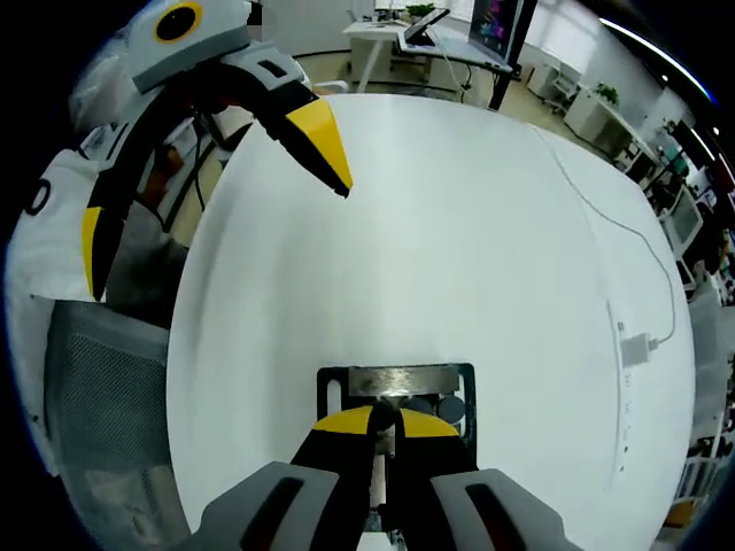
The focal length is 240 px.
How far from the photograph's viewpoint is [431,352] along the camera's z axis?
0.209 m

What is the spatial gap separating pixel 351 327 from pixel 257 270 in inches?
4.51

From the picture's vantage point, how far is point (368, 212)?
257 millimetres

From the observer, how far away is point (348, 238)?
24.5 cm

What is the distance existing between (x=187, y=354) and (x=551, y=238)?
463 millimetres

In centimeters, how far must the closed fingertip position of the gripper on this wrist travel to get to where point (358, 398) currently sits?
3.7

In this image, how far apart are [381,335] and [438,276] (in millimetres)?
81

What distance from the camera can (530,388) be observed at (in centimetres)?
19.9

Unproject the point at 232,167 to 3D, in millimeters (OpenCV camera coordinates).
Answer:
(-222, -191, 282)

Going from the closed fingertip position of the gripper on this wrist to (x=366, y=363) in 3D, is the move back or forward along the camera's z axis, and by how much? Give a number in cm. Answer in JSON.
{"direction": "forward", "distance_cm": 7.7}

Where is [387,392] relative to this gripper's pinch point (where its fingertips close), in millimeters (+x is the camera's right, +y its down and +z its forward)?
(1, 5, 29)

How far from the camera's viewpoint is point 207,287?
216 mm

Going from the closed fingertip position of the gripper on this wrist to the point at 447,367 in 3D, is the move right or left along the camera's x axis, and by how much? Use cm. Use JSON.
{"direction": "right", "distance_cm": 4.4}

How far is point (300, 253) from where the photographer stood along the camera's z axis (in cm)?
23.6

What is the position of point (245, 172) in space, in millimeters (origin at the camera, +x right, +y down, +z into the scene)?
(-191, -172, 277)

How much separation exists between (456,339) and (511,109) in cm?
318.2

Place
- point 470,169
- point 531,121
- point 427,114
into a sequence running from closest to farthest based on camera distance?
point 470,169 < point 427,114 < point 531,121

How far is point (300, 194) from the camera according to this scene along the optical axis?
0.864 feet

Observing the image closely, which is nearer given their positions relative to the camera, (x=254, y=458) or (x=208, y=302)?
(x=254, y=458)

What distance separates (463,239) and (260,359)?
0.240 m

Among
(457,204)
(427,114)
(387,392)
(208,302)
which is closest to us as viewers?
(387,392)

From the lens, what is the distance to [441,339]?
214 mm

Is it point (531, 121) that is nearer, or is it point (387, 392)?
point (387, 392)

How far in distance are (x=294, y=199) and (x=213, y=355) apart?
19.5 centimetres

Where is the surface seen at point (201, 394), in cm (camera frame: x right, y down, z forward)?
(-17.6, 10.0, 17.8)

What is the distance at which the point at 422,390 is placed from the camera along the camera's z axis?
156 mm

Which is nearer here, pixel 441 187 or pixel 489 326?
pixel 489 326
